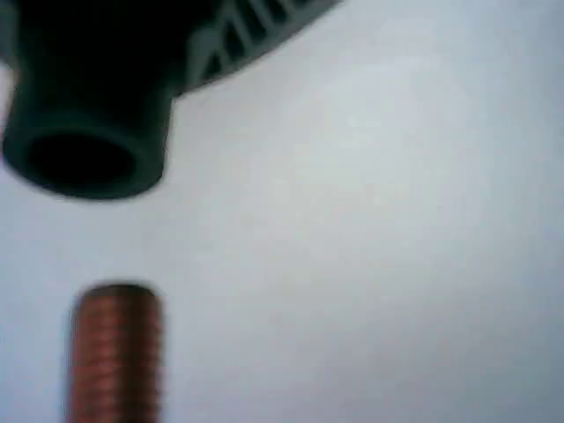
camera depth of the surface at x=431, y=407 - 210 millimetres
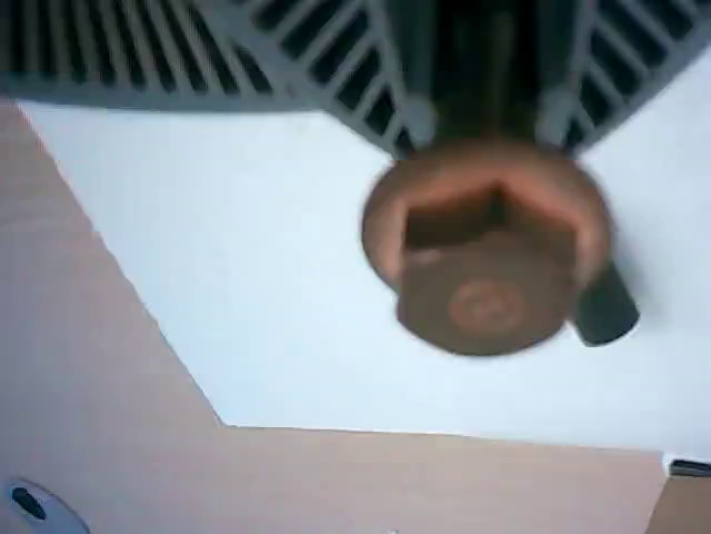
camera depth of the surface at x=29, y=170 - 258 millimetres
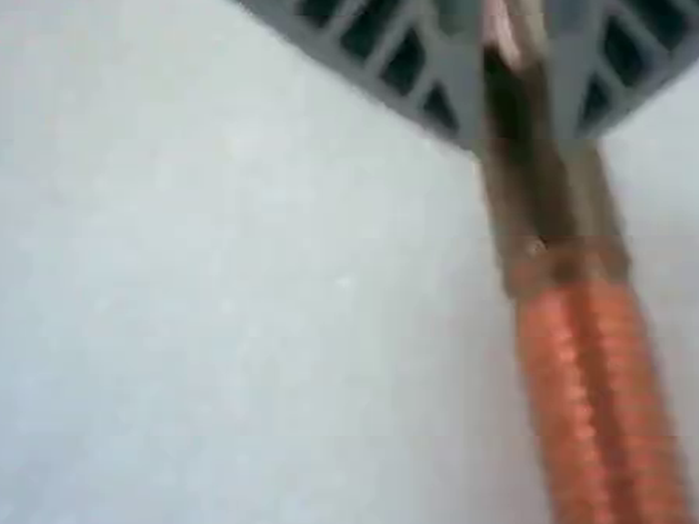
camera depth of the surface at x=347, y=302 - 136 millimetres
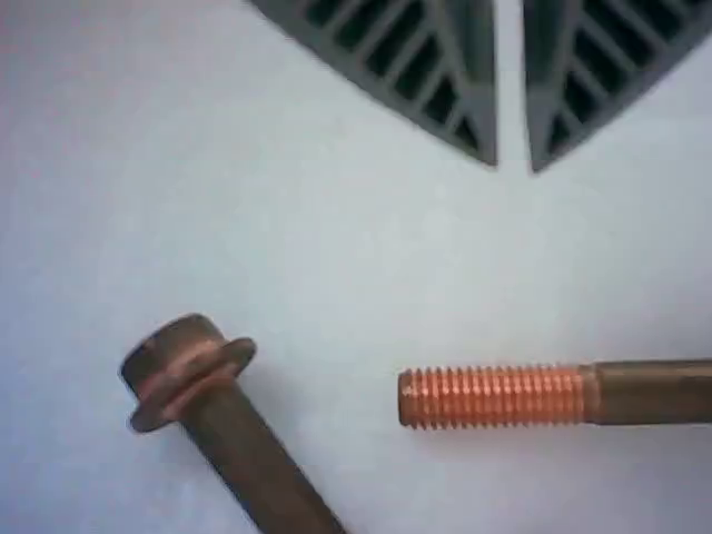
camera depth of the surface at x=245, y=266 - 190 millimetres
